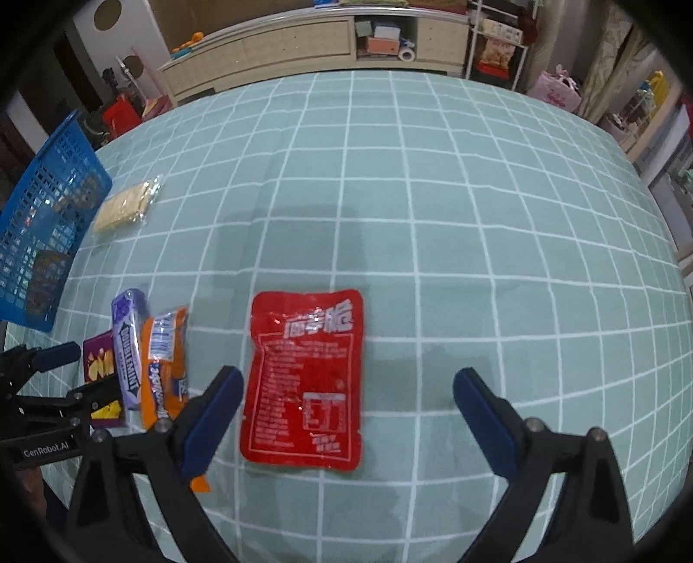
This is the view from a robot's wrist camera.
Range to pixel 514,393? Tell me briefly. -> In this image, the depth of pixel 514,393 is roughly 4.5 inches.
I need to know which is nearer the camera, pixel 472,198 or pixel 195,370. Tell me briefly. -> Between pixel 472,198 and pixel 195,370, the one closer to the camera is pixel 195,370.
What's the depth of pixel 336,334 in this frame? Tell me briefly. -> The estimated depth of pixel 336,334 from the camera is 4.9 inches.
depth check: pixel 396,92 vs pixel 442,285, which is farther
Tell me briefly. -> In this photo, of pixel 396,92 and pixel 442,285, the more distant one is pixel 396,92.
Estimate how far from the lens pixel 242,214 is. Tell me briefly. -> The distance between the lens and pixel 242,214 is 6.6 inches.
